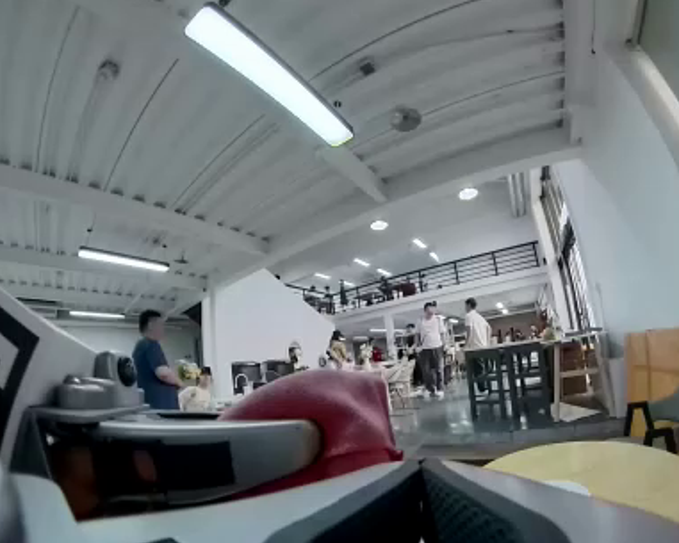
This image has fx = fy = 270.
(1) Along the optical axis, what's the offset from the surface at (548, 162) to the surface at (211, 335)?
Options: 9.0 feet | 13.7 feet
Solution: 9.0 feet
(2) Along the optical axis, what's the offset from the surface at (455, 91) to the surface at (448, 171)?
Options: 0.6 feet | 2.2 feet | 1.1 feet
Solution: 2.2 feet
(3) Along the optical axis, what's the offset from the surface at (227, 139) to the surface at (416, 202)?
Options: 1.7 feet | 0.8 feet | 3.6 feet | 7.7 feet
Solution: 1.7 feet
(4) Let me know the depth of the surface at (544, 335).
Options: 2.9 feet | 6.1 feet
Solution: 6.1 feet
